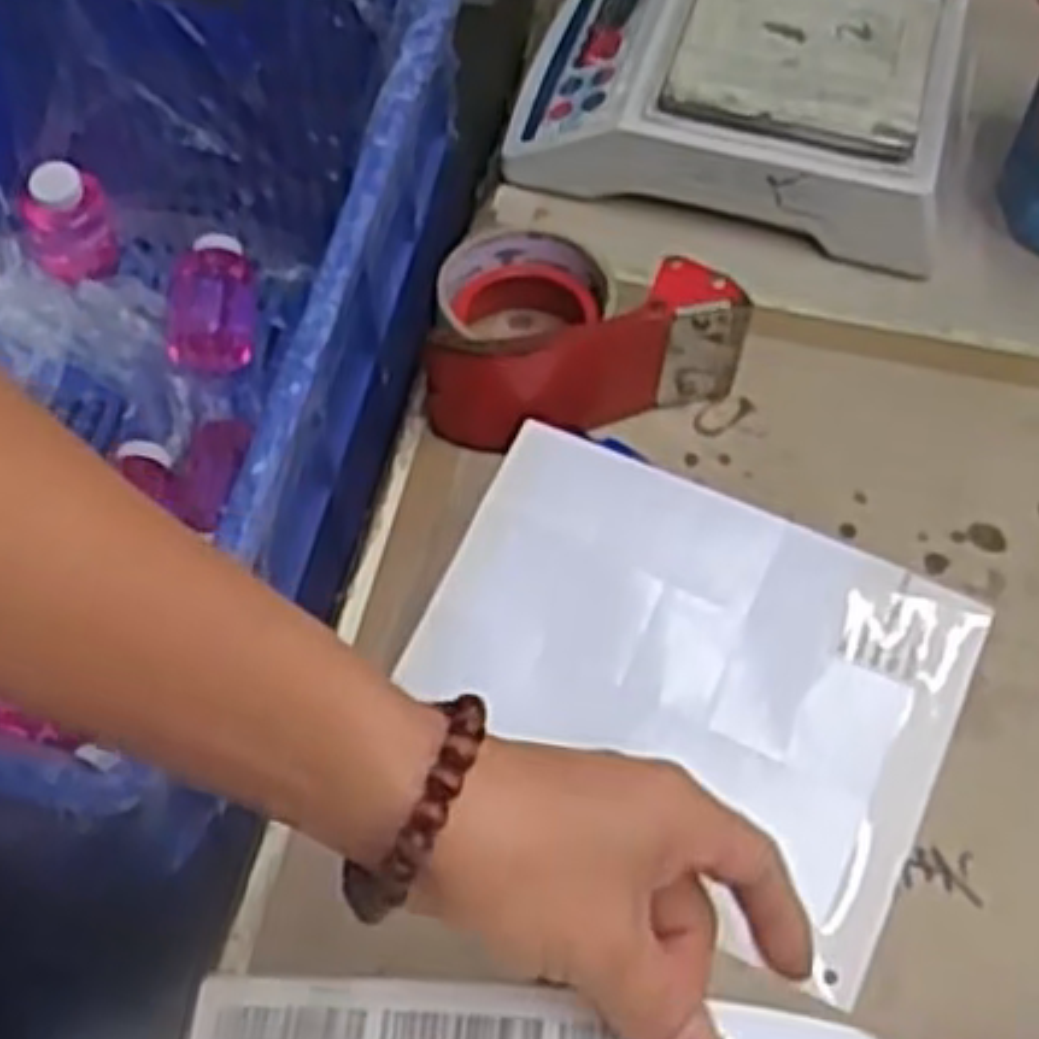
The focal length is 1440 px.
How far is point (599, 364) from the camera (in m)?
0.64
